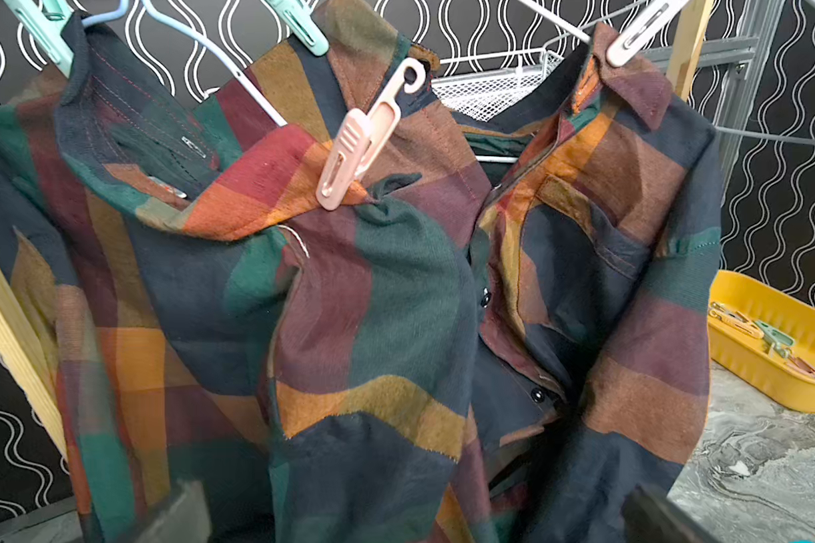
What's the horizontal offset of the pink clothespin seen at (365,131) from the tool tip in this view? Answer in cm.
left by 2.1 centimetres
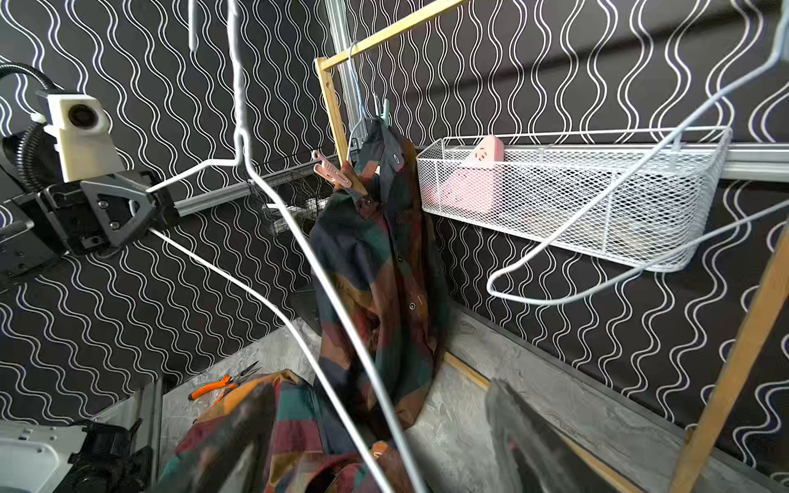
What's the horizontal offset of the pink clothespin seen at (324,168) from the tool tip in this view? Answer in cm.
left by 8.9 centimetres
